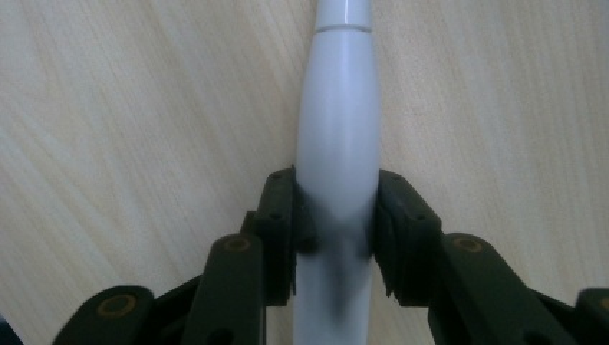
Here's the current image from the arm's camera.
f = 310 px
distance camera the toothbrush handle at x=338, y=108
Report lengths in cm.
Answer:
Roughly 7.8 cm
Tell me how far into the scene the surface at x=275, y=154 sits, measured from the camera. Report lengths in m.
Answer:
Roughly 0.109 m
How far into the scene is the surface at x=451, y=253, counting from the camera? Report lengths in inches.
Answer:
Roughly 2.6 in
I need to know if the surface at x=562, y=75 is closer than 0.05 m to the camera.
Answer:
Nope
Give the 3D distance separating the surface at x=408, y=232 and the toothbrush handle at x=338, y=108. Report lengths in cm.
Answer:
Roughly 3.4 cm
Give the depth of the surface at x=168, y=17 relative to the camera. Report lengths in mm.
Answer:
Roughly 97 mm
